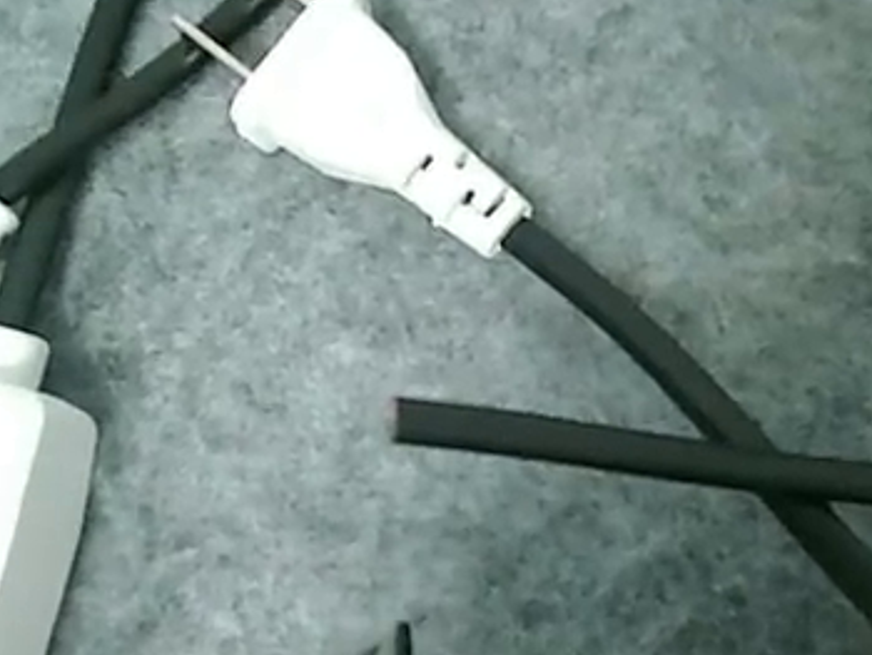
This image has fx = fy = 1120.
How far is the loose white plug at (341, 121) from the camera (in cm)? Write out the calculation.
Real size ≈ 1.9 cm
Endpoints: (297, 156), (413, 65)
Size in pixels = √((413 - 297)² + (156 - 65)²) = 147 px
Depth = focal length × real size / size in pixels = 1120 × 1.9 / 147 = 14.5 cm
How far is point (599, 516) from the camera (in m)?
0.148
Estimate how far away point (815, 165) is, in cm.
15.1
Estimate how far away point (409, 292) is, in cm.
15.3
